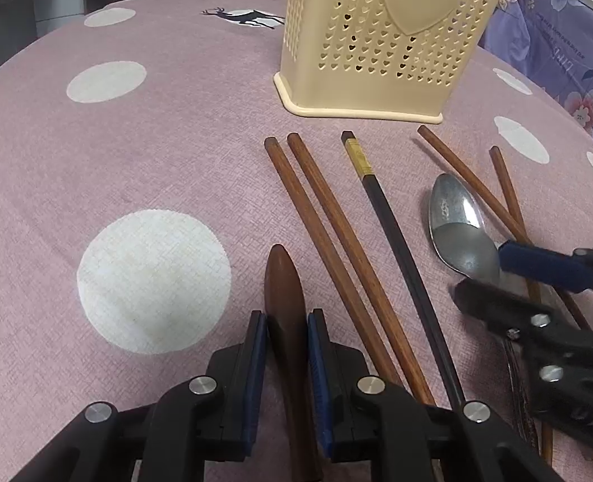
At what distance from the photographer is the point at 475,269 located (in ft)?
0.52

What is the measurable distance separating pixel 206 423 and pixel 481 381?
12.2 cm

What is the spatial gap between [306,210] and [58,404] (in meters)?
0.14

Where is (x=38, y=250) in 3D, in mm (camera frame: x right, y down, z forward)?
(-123, 5, 130)

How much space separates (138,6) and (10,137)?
29.8 centimetres

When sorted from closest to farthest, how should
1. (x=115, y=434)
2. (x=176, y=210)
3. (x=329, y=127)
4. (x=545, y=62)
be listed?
(x=115, y=434) → (x=176, y=210) → (x=329, y=127) → (x=545, y=62)

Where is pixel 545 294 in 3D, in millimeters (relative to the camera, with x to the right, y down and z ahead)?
(150, 33, 166)

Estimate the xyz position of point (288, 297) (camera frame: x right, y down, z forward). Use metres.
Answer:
(-0.003, 0.021, 0.130)

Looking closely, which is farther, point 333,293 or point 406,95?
point 406,95

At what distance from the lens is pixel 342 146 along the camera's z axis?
0.21 m

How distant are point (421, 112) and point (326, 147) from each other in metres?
0.10

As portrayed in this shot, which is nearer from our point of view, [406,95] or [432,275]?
[432,275]

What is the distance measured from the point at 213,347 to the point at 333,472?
65 mm

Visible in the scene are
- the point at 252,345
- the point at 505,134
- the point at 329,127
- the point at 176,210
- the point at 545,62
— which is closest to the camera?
the point at 252,345

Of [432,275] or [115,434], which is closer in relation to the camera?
[115,434]

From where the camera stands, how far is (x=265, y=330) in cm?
11.3

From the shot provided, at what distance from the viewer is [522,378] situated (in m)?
0.13

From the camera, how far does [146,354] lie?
0.12 m

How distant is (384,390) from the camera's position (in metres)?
0.08

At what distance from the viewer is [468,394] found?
126mm

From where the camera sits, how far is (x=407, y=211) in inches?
7.25

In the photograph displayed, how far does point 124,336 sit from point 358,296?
0.10 meters

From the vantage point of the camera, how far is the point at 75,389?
0.10m
